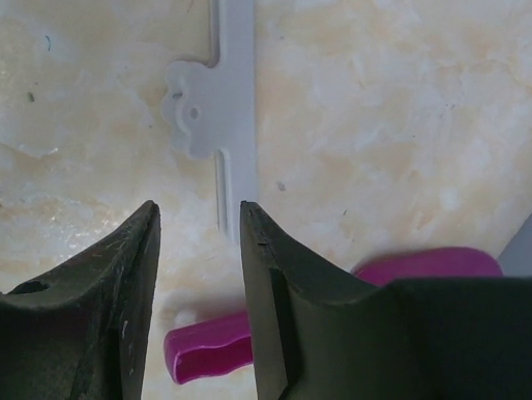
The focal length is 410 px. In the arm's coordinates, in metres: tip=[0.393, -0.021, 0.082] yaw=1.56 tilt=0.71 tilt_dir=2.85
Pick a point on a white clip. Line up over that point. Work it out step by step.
White clip: pixel (208, 107)
Going straight down, the gripper lands at: (174, 169)
Offset right in the image ≈ 0.014 m
Offset up in the image ≈ 0.033 m
Image right, in the arm's axes = (cos(yaw), sin(yaw)) = (cos(1.56), sin(1.56)) = (0.011, 1.000)
Image up, in the arm's axes = (-sin(yaw), cos(yaw)) = (-1.000, 0.011)
Move = offset right × image right + offset up × image up = 0.014 × (0.011, 1.000) + 0.033 × (-1.000, 0.011) = (-0.033, 0.014) m
Goal = tip + move = (0.393, -0.021) + (-0.033, 0.014) = (0.360, -0.007) m
Length of the move = √((-0.033)² + 0.014²) = 0.036 m
Lined up before the move (within 0.02 m)? 0.036 ≥ 0.02, so no
